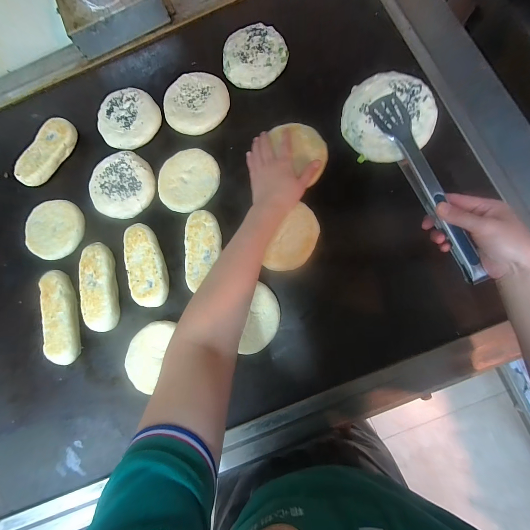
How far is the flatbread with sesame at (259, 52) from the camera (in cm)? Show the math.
Edges: (258, 22), (258, 90)
Physical span ≈ 12.8 cm
Span in pixels = 90 - 22 = 68 px
Focal length ≈ 260 px
Distance from the camera = focal length · physical span / span in pixels = 260 · 12.8 / 68 = 48.9 cm
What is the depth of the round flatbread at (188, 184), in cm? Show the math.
Edges: (188, 148), (188, 213)
Physical span ≈ 11.8 cm
Span in pixels = 213 - 148 = 65 px
Distance from the camera = focal length · physical span / span in pixels = 260 · 11.8 / 65 = 47.2 cm
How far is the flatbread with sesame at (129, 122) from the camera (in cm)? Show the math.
Edges: (97, 119), (162, 119)
Physical span ≈ 12.6 cm
Span in pixels = 162 - 97 = 65 px
Distance from the camera = focal length · physical span / span in pixels = 260 · 12.6 / 65 = 50.4 cm
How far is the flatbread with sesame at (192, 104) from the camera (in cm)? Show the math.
Edges: (163, 104), (230, 104)
Physical span ≈ 12.8 cm
Span in pixels = 230 - 163 = 67 px
Distance from the camera = focal length · physical span / span in pixels = 260 · 12.8 / 67 = 49.7 cm
